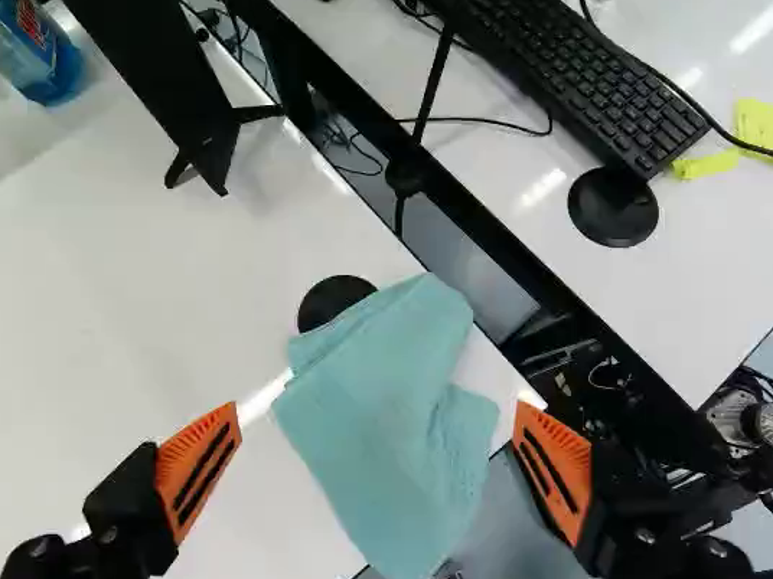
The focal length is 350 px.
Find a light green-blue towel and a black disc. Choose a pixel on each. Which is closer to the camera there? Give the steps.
Light green-blue towel: at (394, 408), depth ~ 28.7 cm
Black disc: at (335, 303), depth ~ 34.2 cm
Comparison: 28.7 < 34.2
Closer: light green-blue towel
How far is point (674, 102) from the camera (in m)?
0.348
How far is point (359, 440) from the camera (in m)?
0.299
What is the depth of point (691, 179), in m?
0.353
